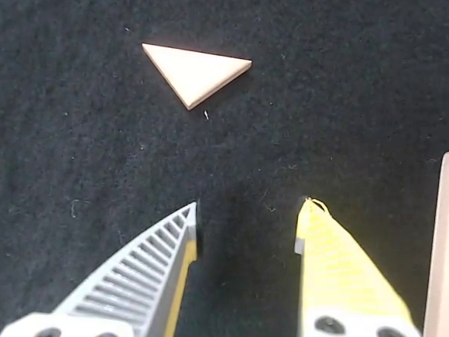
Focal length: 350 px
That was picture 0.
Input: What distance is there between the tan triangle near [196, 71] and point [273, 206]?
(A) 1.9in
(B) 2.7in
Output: B
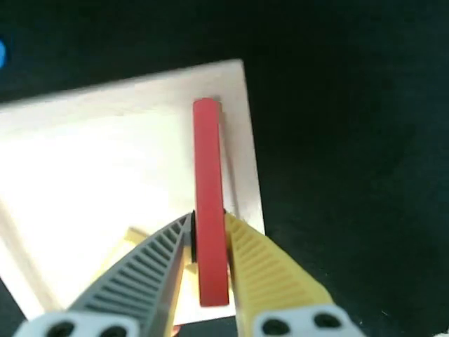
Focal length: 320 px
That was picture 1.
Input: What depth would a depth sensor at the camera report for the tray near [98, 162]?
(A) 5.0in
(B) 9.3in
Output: A
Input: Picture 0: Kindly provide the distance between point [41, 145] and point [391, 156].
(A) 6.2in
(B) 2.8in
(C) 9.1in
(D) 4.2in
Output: A
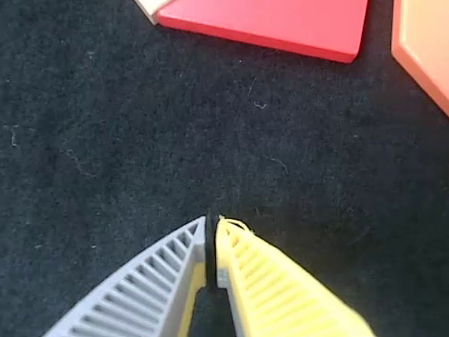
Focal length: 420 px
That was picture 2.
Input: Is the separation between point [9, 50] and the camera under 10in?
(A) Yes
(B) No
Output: A
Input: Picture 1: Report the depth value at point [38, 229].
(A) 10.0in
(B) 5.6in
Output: B
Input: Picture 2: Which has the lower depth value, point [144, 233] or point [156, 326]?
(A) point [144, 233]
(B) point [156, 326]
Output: B
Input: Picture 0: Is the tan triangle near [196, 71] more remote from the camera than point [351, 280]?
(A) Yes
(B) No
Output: A
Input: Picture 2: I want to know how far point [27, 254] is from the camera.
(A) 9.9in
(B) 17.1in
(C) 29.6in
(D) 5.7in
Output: D
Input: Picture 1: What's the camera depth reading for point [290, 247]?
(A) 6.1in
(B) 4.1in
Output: A
